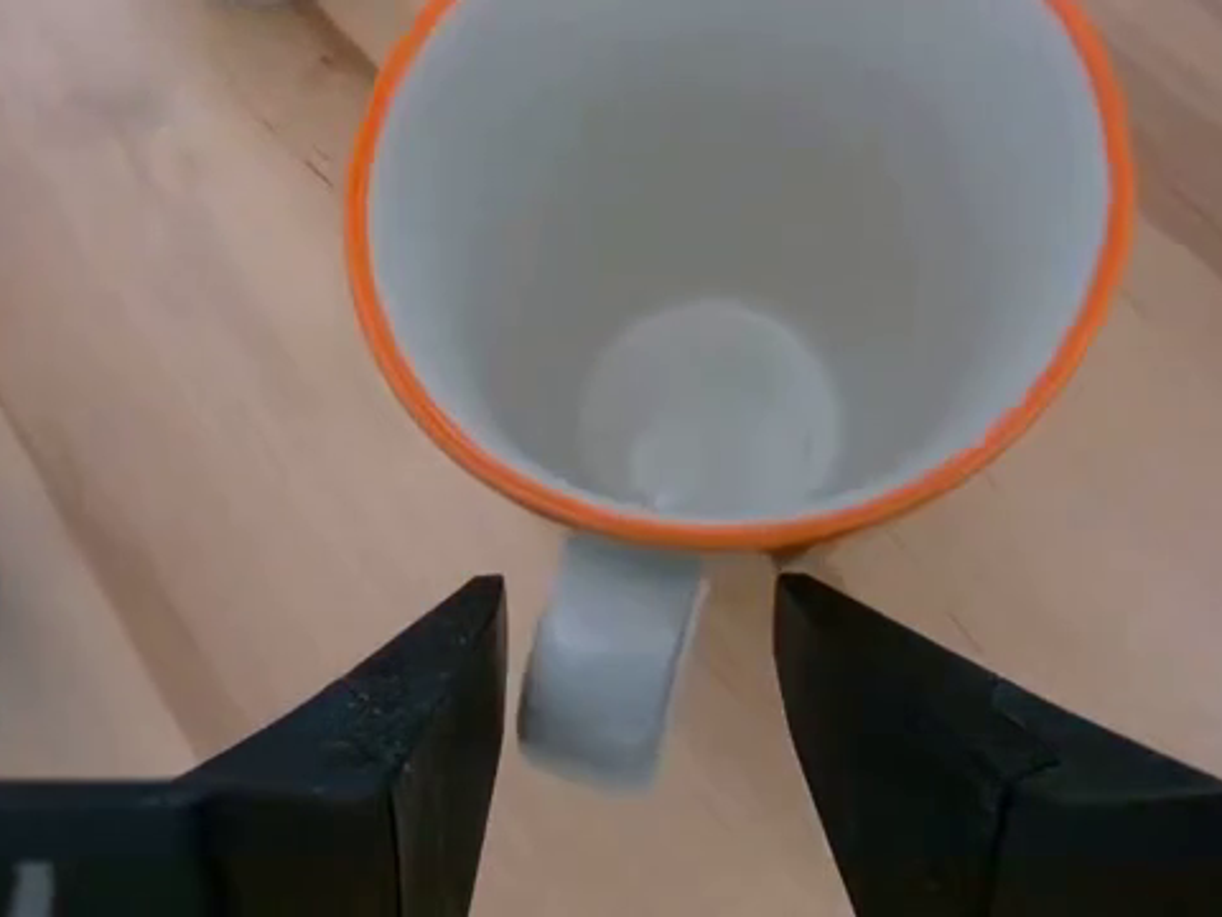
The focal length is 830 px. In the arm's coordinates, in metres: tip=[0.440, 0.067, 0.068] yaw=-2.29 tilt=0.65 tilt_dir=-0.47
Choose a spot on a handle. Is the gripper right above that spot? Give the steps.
Handle: pixel (619, 620)
Where the gripper would land: (648, 603)
Offset right in the image ≈ -0.002 m
Offset up in the image ≈ -0.004 m
Image right, in the arm's axes = (cos(yaw), sin(yaw)) = (cos(-2.29), sin(-2.29)) = (-0.659, -0.752)
Image up, in the arm's axes = (-sin(yaw), cos(yaw)) = (0.752, -0.659)
Move = offset right * image right + offset up * image up = -0.002 * (-0.659, -0.752) + (-0.004) * (0.752, -0.659) = (-0.002, 0.004) m
Target = tip + move = (0.440, 0.067) + (-0.002, 0.004) = (0.438, 0.071) m
Length of the move = sqrt((-0.002)^2 + 0.004^2) = 0.004 m
Lined up (within 0.02 m)? 0.004 < 0.02, so yes
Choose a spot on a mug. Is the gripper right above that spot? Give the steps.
Mug: pixel (739, 220)
Where the gripper would land: (648, 603)
Offset right in the image ≈ 0.014 m
Offset up in the image ≈ 0.058 m
Image right, in the arm's axes = (cos(yaw), sin(yaw)) = (cos(-2.29), sin(-2.29)) = (-0.659, -0.752)
Image up, in the arm's axes = (-sin(yaw), cos(yaw)) = (0.752, -0.659)
Move = offset right * image right + offset up * image up = 0.014 * (-0.659, -0.752) + 0.058 * (0.752, -0.659) = (0.034, -0.049) m
Target = tip + move = (0.440, 0.067) + (0.034, -0.049) = (0.474, 0.018) m
Length of the move = sqrt(0.034^2 + (-0.049)^2) = 0.060 m
Lined up (within 0.02 m)? 0.060 >= 0.02, so no
